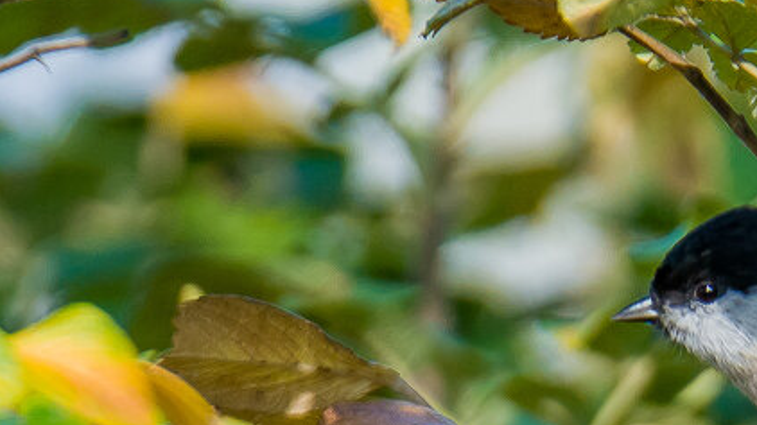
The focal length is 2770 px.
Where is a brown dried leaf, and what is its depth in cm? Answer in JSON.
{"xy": [268, 368], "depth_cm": 49.0}
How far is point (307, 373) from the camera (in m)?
0.493
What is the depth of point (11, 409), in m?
0.408
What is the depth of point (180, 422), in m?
0.431
